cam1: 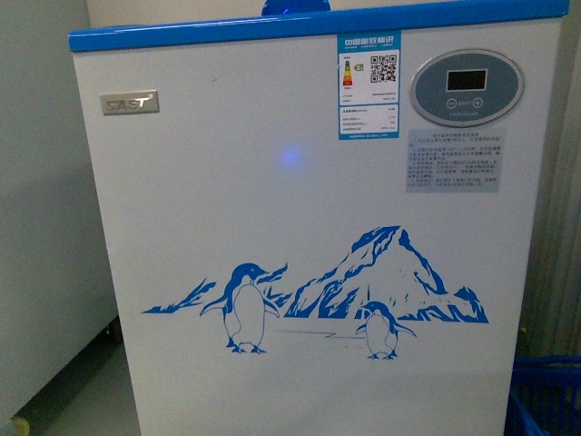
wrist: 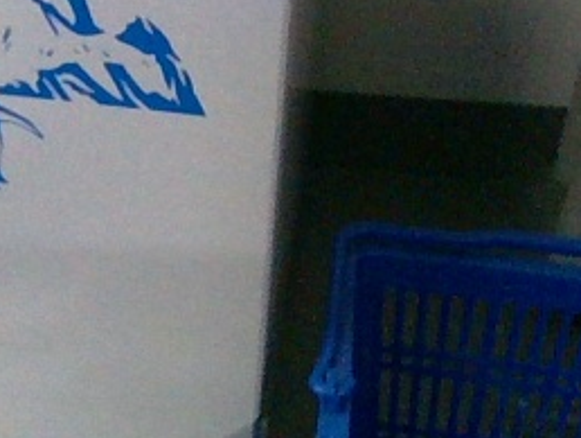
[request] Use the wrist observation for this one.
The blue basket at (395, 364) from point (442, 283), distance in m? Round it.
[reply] 0.09 metres.
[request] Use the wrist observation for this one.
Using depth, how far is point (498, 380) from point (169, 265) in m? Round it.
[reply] 0.30 metres.
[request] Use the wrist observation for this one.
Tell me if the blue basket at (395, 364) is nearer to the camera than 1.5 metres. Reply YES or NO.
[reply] YES.
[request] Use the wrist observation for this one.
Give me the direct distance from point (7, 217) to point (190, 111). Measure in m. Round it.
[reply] 0.13 metres.
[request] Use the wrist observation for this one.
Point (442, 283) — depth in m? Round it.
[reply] 0.63 metres.
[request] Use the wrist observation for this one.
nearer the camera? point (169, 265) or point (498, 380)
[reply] Point (169, 265).
